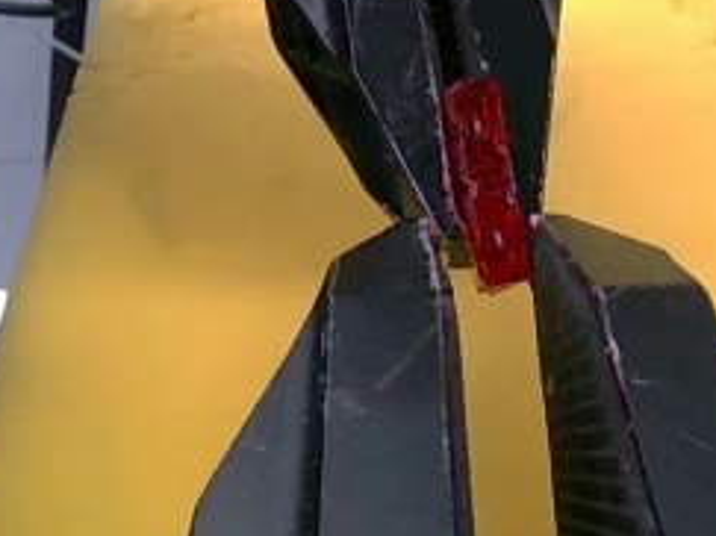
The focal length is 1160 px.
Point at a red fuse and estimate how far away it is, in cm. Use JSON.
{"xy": [484, 189], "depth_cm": 10.4}
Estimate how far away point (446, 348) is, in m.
0.07
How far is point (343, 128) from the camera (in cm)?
12.0
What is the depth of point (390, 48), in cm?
11.5
